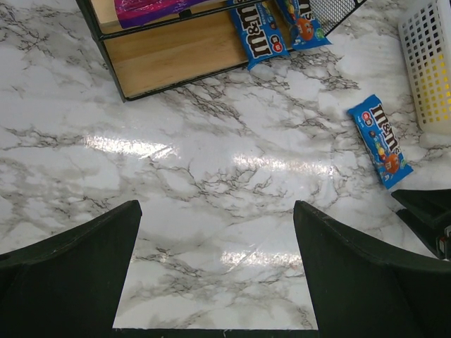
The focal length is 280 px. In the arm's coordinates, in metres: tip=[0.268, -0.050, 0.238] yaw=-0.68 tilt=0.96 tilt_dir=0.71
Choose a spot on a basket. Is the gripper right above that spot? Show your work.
Basket: at (425, 24)
Going straight down, the gripper lands at: (181, 196)
Offset right in the image ≈ 0.339 m
Offset up in the image ≈ 0.244 m
Image right, in the arm's axes = (cos(yaw), sin(yaw)) = (cos(-0.68), sin(-0.68)) = (0.778, -0.629)
Image up, in the arm's axes = (-sin(yaw), cos(yaw)) = (0.629, 0.778)
Move = offset right * image right + offset up * image up = 0.339 * (0.778, -0.629) + 0.244 * (0.629, 0.778) = (0.417, -0.023) m
New position = tip + move = (0.268, -0.050) + (0.417, -0.023) = (0.685, -0.073) m
Length of the move = sqrt(0.417^2 + (-0.023)^2) = 0.418 m
Lined up (within 0.02 m)? 0.418 >= 0.02, so no
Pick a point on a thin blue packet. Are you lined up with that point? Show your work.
Thin blue packet: at (307, 35)
Going straight down, the gripper lands at: (181, 196)
Offset right in the image ≈ 0.163 m
Offset up in the image ≈ 0.217 m
Image right, in the arm's axes = (cos(yaw), sin(yaw)) = (cos(-0.68), sin(-0.68)) = (0.778, -0.629)
Image up, in the arm's axes = (-sin(yaw), cos(yaw)) = (0.629, 0.778)
Move = offset right * image right + offset up * image up = 0.163 * (0.778, -0.629) + 0.217 * (0.629, 0.778) = (0.263, 0.066) m
New position = tip + move = (0.268, -0.050) + (0.263, 0.066) = (0.531, 0.016) m
Length of the move = sqrt(0.263^2 + 0.066^2) = 0.271 m
Lined up (within 0.02 m)? 0.271 >= 0.02, so no
